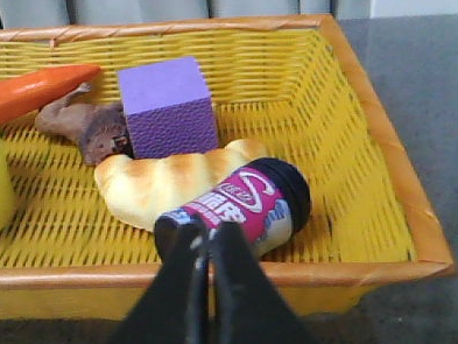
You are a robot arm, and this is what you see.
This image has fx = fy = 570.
Query: Name the horizontal side of the gripper, as seen in the picture, where the yellow basket at x=287, y=78 is.
Result: Right
Query: As the camera sees it, how much left or right, up or down, and forward or back does the orange carrot at x=5, y=100 need to travel to get to the yellow basket at x=287, y=78?
Result: 226 millimeters to the right / 19 millimeters up / 25 millimeters forward
